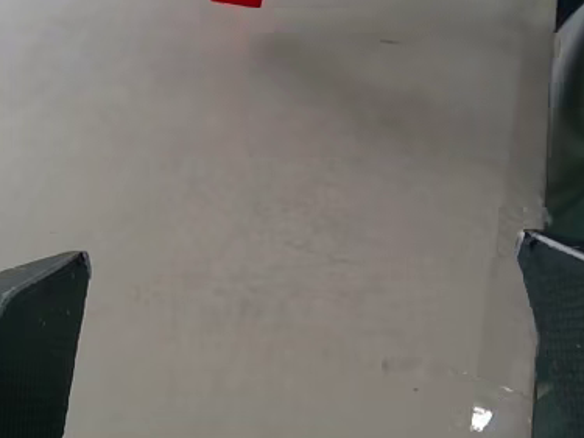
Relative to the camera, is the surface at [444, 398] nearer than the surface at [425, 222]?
Yep
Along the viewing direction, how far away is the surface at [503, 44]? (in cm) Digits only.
43.8
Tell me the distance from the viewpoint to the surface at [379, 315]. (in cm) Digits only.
24.1
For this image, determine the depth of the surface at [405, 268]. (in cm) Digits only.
26.2
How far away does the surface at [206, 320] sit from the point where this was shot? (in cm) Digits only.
22.1
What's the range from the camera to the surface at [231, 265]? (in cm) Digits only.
24.2
